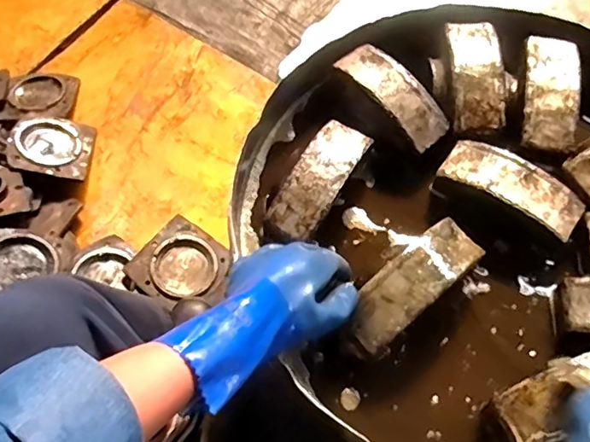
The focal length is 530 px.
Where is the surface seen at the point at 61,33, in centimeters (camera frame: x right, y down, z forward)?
(-64.0, -51.5, 146.6)

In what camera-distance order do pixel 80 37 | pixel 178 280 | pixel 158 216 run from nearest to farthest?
pixel 178 280 < pixel 158 216 < pixel 80 37

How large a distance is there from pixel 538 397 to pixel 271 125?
44.1 centimetres

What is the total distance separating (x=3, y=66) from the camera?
1.461 m

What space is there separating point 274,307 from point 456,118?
34.8 centimetres

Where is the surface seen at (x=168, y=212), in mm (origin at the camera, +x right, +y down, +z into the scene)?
(-266, -19, 1118)

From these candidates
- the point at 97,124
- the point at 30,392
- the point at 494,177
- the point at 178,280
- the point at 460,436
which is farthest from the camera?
the point at 97,124

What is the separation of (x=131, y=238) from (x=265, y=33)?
609 mm

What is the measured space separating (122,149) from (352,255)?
77.7cm

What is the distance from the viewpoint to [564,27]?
0.689 meters

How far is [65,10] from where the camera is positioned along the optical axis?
4.975 feet

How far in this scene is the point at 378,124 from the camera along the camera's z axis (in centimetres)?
65.4

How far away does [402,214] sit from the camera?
655 millimetres

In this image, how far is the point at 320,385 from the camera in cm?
57.9

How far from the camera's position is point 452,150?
64.2cm

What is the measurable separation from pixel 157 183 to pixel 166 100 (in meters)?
0.241

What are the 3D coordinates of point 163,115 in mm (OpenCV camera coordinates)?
(-307, -246, 1240)

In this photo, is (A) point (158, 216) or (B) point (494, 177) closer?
(B) point (494, 177)

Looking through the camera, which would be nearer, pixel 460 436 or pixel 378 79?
pixel 460 436

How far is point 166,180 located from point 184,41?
41.6cm

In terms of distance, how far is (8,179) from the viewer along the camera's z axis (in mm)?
1102

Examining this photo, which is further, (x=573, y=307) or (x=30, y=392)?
(x=573, y=307)

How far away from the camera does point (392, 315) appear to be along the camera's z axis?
0.541 meters
